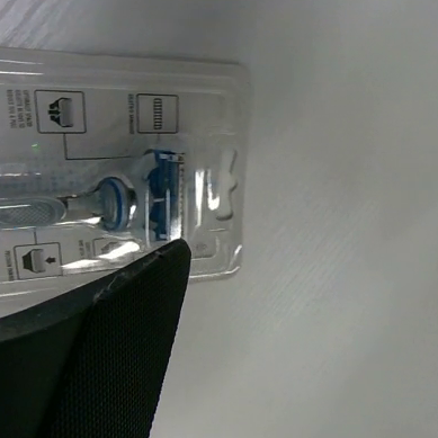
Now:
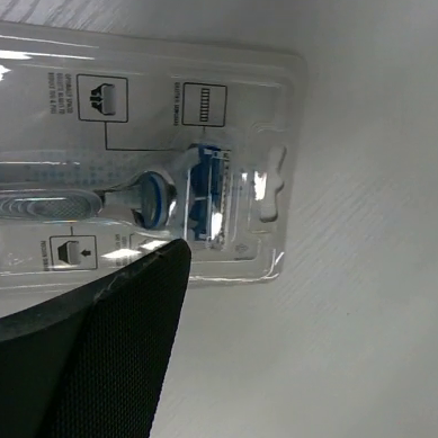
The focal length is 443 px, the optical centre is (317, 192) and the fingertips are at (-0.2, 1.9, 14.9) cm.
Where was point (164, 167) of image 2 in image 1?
[123, 172]
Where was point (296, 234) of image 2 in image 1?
[253, 231]
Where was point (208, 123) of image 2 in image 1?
[162, 130]
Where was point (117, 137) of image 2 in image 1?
[76, 147]
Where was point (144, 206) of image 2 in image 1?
[106, 210]
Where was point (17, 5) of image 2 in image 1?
out of view
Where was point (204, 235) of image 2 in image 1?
[164, 235]
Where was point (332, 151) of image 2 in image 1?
[281, 151]
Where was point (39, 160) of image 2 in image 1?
[1, 173]
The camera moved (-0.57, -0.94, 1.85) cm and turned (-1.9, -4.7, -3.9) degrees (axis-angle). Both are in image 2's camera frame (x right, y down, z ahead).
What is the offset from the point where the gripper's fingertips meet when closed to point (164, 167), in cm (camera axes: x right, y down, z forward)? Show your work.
Match in image 1: (123, 172)
Lens distortion: small
Without the rotation = (123, 172) rotated by (1.9, 4.7, 3.9) degrees = (167, 147)
Shift in y = 147 - 167 = -20 px
Pixels from centre = 147 - 192 = -45 px
Depth = (focal length * move down - pixels from centre * move ahead) / shift = (443 * (-0.94) - (-45) * 1.85) / (-20) = (-416.42 - (-83.25)) / (-20) = -333.17 / (-20) = 16.7 cm
Right of the camera = (x - centre x) * depth / focal length = (164 - 317) * 16.7 / 443 = -5.8 cm
Down from the camera = (y - centre y) * depth / focal length = (167 - 192) * 16.7 / 443 = -0.9 cm
Offset = (right, down, depth) - fingertips = (-5.8, -0.9, 16.7) - (-0.2, 1.9, 14.9) = (-5.6, -2.8, 1.8) cm
Between the fingers? no
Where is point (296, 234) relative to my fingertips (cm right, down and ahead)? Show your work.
Match in image 1: (253, 231)
Lens distortion: small
Without the rotation = (253, 231) rotated by (1.9, 4.7, 3.9) degrees = (288, 213)
Shift in y = 213 - 234 = -21 px
Pixels from centre = 213 - 192 = 21 px
Depth = (focal length * move down - pixels from centre * move ahead) / shift = (443 * (-0.94) - 21 * 1.85) / (-21) = (-416.42 - 38.85) / (-21) = -455.27 / (-21) = 21.7 cm
Right of the camera = (x - centre x) * depth / focal length = (296 - 317) * 21.7 / 443 = -1.0 cm
Down from the camera = (y - centre y) * depth / focal length = (234 - 192) * 21.7 / 443 = 2.1 cm
Offset = (right, down, depth) - fingertips = (-1.0, 2.1, 21.7) - (-0.2, 1.9, 14.9) = (-0.8, 0.2, 6.8) cm
Between the fingers? no
